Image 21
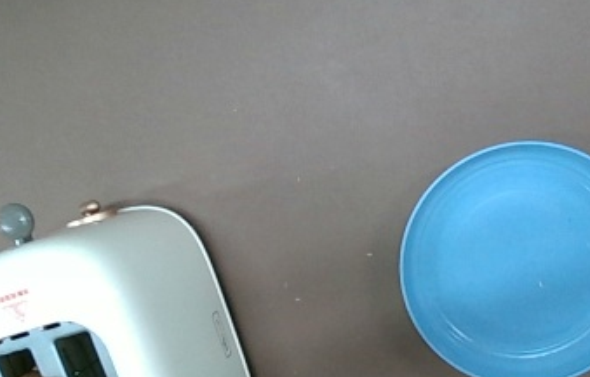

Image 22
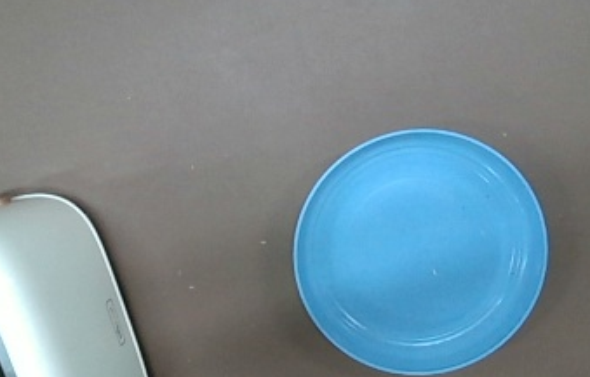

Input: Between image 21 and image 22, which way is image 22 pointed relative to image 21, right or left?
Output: Right
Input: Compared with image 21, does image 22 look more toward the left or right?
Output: Right
